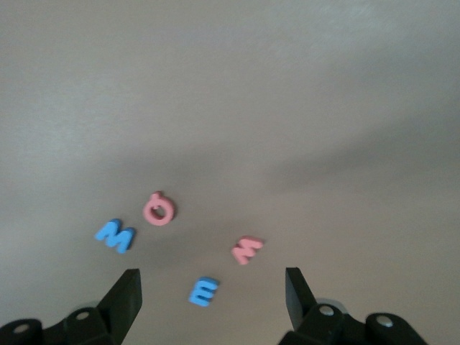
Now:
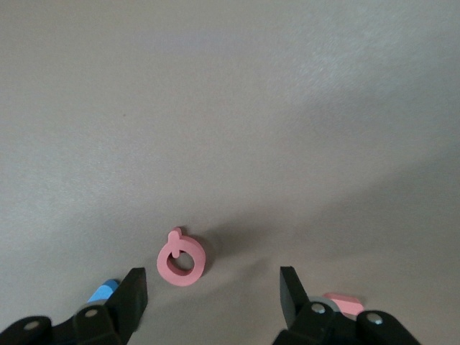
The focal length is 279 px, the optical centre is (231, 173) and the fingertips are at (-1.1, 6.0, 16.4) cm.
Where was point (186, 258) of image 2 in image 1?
[162, 210]
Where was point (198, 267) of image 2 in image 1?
[169, 215]
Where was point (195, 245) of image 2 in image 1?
[168, 203]
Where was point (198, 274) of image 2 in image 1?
[169, 219]
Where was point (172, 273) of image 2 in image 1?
[151, 217]
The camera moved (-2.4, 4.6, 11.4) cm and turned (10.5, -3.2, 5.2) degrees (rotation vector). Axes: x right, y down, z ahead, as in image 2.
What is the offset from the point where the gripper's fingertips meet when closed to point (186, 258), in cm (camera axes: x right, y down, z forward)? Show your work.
In image 1: (162, 210)
Lens distortion: small, but the shift is too small to rely on once the turn is undone
Estimated depth ~ 19.2 cm
Right of the camera = (x - centre x) * depth / focal length = (186 - 231) * 19.2 / 279 = -3.1 cm
Down from the camera = (y - centre y) * depth / focal length = (258 - 173) * 19.2 / 279 = 5.8 cm
Offset = (right, down, depth) - fingertips = (-3.1, 5.8, 19.2) - (-1.1, 6.0, 16.4) = (-2.0, -0.2, 2.8) cm
Between the fingers? no
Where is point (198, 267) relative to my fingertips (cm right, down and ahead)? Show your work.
In image 1: (169, 215)
Lens distortion: small
With the camera's turn undone = (169, 215) rotated by (-10.5, 3.2, -5.2) degrees = (189, 274)
Shift in x = 189 - 198 = -9 px, too small to triangulate
Estimated depth ~ 18.4 cm
Right of the camera = (x - centre x) * depth / focal length = (198 - 231) * 18.4 / 279 = -2.2 cm
Down from the camera = (y - centre y) * depth / focal length = (267 - 173) * 18.4 / 279 = 6.2 cm
Offset = (right, down, depth) - fingertips = (-2.2, 6.2, 18.4) - (-1.1, 6.0, 16.4) = (-1.1, 0.2, 2.0) cm
Between the fingers? no
